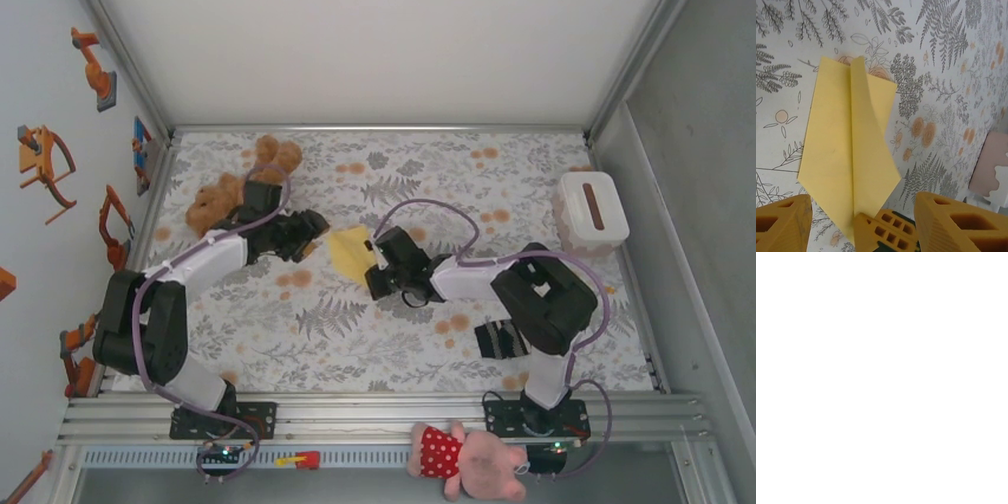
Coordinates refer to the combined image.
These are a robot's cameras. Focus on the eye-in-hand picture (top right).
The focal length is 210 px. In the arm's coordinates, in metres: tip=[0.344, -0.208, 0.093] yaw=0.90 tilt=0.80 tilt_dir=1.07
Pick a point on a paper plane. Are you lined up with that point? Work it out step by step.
Paper plane: pixel (851, 152)
Spot straight below the gripper: (782, 150)
Gap right in the picture: about 0.067 m
Gap up in the picture: about -0.025 m
Picture right, in the arm's axes = (cos(yaw), sin(yaw)) = (cos(0.90), sin(0.90)) = (0.622, 0.783)
Picture up, in the arm's axes = (-sin(yaw), cos(yaw)) = (-0.783, 0.622)
Move = gap right * picture right + gap up * picture up = 0.067 * (0.622, 0.783) + (-0.025) * (-0.783, 0.622) = (0.061, 0.037) m
Target = tip + move = (0.344, -0.208) + (0.061, 0.037) = (0.405, -0.171) m
Length of the move = sqrt(0.061^2 + 0.037^2) = 0.071 m
Lined up (within 0.02 m)? 0.071 >= 0.02, so no
